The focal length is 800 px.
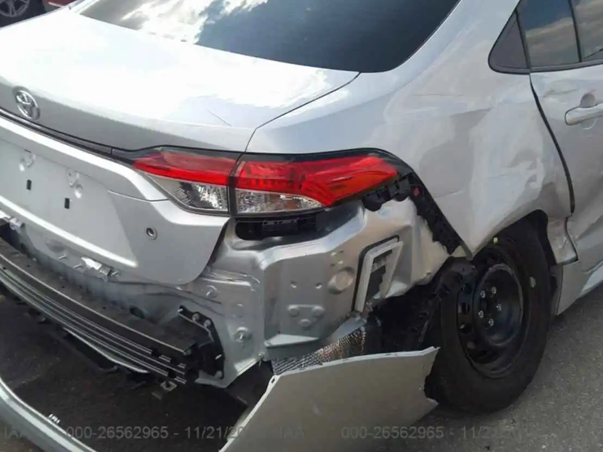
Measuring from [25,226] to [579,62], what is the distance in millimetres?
1974

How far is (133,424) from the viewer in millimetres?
2655

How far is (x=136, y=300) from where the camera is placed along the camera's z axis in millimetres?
2243

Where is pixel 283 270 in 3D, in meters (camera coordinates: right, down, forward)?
(-0.04, 0.11, 1.96)

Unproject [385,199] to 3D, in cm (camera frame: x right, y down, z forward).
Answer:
(22, -7, 207)

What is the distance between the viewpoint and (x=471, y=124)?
2.33 meters

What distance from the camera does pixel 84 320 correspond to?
228 centimetres

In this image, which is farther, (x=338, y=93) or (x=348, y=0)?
(x=348, y=0)

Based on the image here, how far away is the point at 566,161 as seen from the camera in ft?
8.94

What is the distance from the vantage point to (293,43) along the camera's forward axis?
7.91 ft

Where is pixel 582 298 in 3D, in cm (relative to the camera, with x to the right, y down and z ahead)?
(131, 34, 367)

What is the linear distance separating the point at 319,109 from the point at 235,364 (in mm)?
702

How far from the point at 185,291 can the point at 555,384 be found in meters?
1.64

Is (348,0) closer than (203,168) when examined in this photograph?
No

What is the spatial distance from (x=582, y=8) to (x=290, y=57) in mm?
1250

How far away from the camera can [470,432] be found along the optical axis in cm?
275

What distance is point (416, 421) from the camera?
2451 millimetres

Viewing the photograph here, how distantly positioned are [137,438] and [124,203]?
90cm

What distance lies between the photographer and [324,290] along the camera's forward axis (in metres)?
2.01

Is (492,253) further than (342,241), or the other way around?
(492,253)

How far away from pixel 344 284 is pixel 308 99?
49cm
